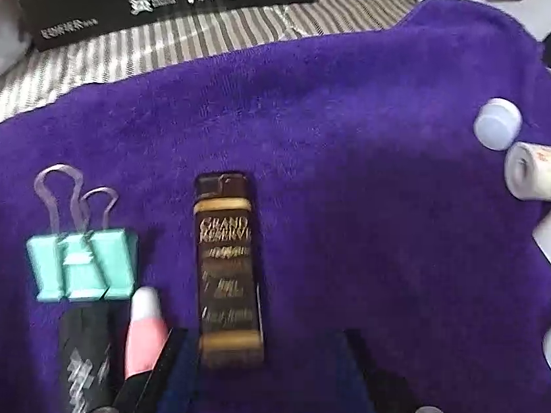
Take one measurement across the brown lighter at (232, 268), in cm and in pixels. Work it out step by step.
True size ≈ 2.1 cm
Endpoints: (198, 270), (254, 267)
Size in the image = √((254 − 198)² + (270 − 267)²) = 56 px
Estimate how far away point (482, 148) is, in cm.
19.2
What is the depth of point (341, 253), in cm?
16.2
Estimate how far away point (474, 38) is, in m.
0.197
